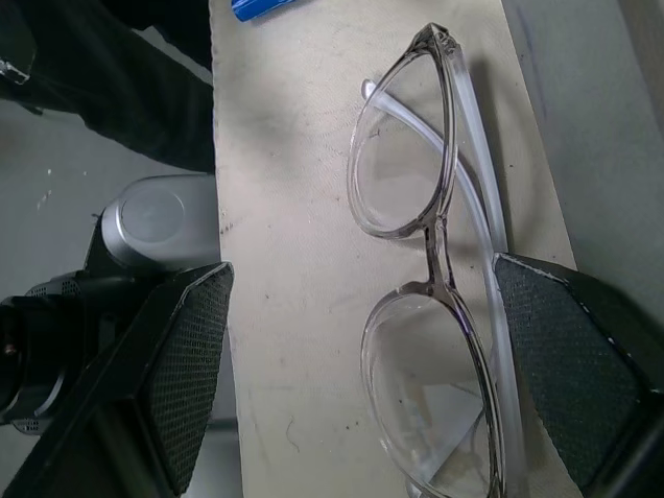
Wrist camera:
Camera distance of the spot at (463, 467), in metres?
Around 0.110 m.
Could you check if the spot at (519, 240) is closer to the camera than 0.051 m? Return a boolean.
False
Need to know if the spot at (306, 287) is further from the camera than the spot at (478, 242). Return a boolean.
True
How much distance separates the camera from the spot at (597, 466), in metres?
Around 0.065 m.
